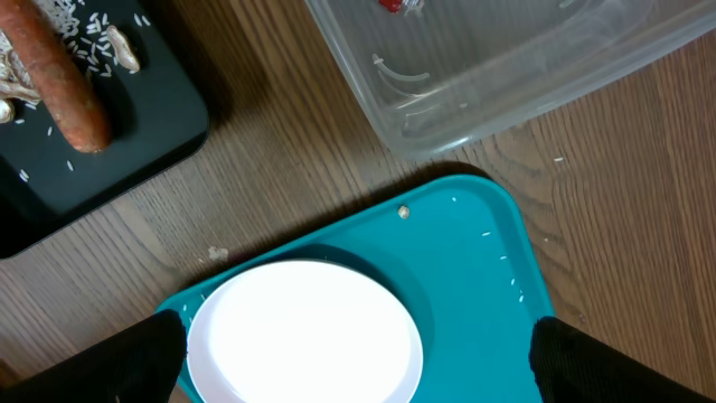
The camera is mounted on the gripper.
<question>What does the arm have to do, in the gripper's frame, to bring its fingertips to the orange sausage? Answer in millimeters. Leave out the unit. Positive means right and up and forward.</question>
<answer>(-173, 33, 149)</answer>
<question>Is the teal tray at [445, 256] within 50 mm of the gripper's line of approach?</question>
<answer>No</answer>
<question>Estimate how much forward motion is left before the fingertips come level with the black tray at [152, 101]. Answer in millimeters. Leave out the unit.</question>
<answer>173</answer>
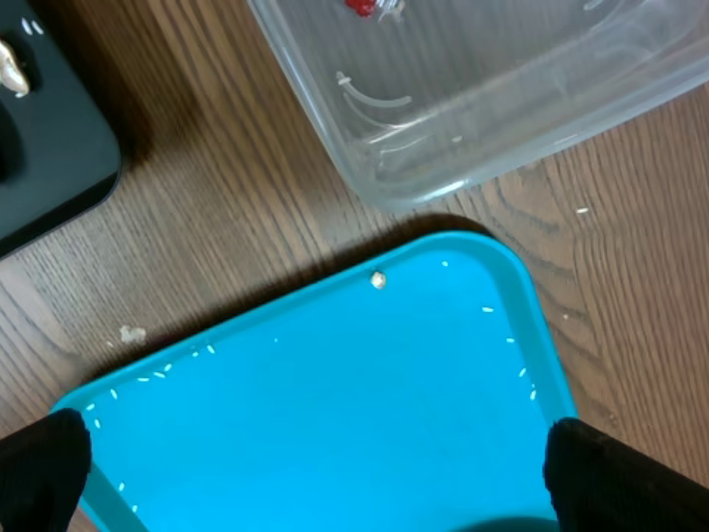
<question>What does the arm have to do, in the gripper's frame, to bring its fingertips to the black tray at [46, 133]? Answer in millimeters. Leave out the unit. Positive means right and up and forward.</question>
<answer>(-137, 27, 173)</answer>
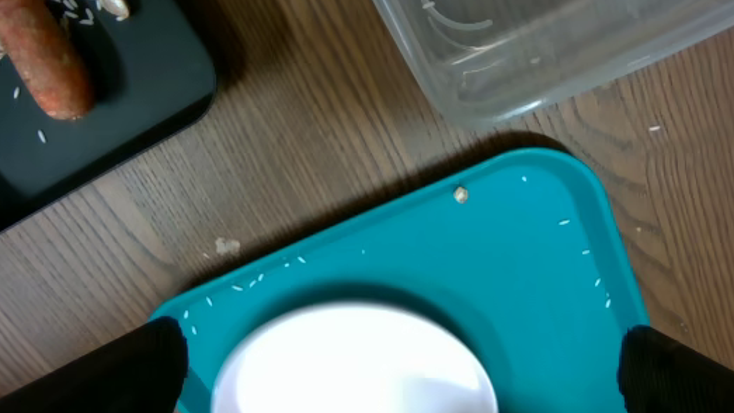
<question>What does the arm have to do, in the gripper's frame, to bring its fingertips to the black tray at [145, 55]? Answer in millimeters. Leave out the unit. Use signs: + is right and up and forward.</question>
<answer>(-137, 27, 173)</answer>
